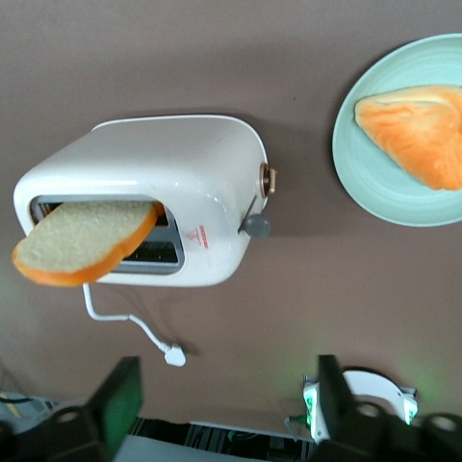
Operator: Estimate the straight-line distance from the gripper tips to the button at x=255, y=225. (Unit: cm)
Robot: 18.2
